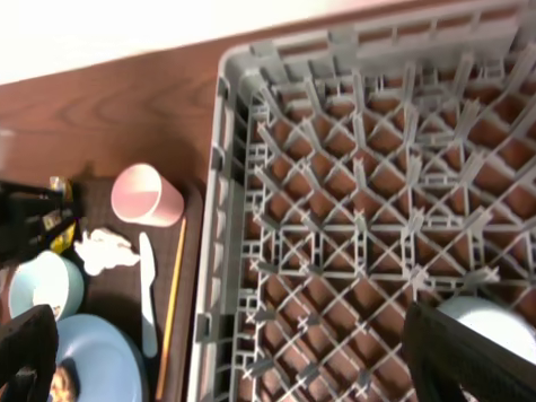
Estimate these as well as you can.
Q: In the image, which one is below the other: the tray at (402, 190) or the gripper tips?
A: the gripper tips
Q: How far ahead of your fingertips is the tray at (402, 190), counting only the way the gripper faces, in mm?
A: 315 mm
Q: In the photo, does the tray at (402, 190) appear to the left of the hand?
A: no
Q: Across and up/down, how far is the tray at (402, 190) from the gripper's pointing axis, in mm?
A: right 192 mm, down 91 mm
